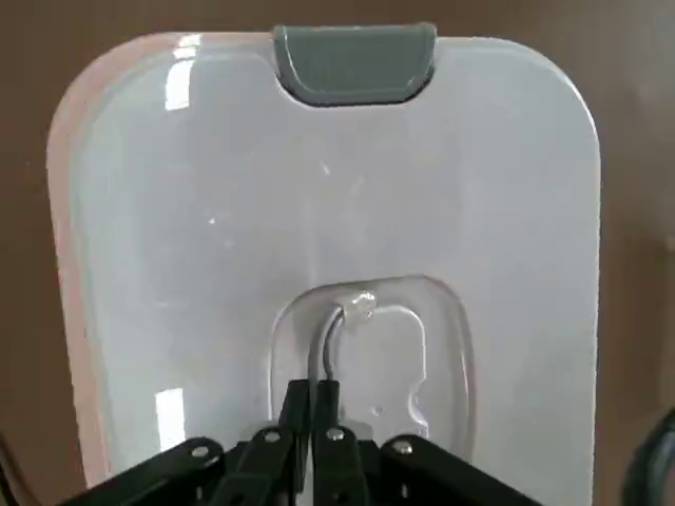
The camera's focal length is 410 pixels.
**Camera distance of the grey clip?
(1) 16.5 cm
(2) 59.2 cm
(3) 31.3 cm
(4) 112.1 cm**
1

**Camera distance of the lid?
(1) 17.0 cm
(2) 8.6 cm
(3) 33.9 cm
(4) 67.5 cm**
1

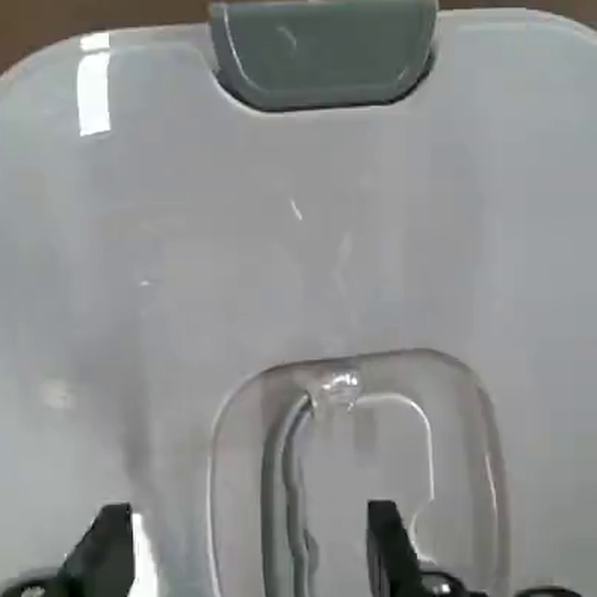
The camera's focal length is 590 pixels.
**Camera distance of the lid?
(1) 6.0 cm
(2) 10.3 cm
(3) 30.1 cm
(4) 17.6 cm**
4

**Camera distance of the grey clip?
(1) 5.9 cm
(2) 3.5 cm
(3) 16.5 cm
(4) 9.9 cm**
3

